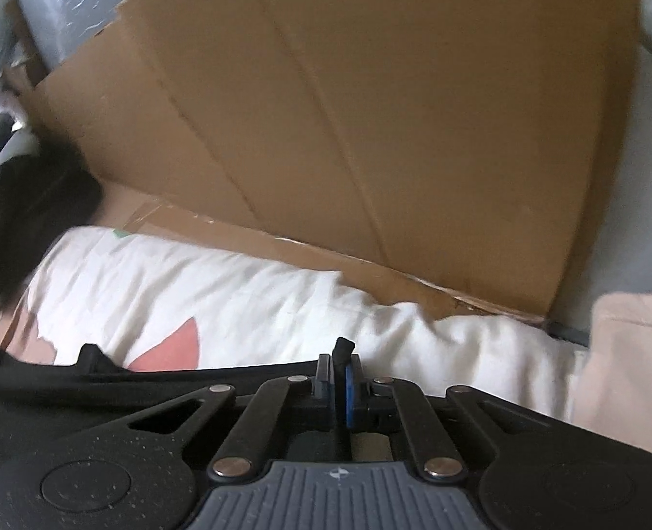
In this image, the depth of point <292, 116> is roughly 6.3 inches.
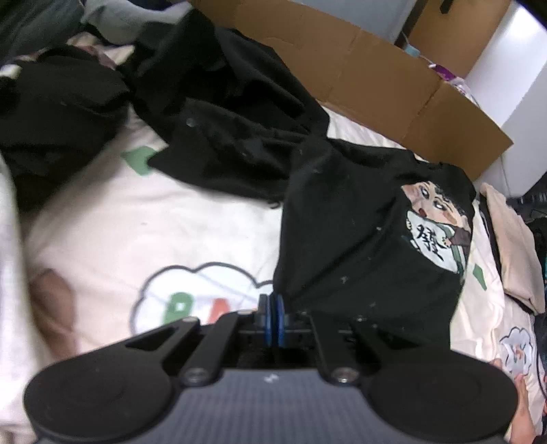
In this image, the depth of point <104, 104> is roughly 8.2 inches.
